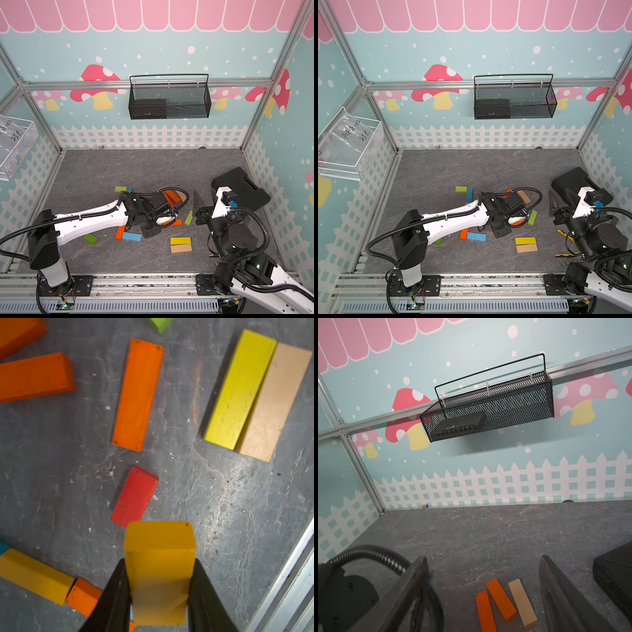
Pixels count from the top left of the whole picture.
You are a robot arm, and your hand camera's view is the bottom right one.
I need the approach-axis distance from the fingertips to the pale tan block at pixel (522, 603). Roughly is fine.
16cm

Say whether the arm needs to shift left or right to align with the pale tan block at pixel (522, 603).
right

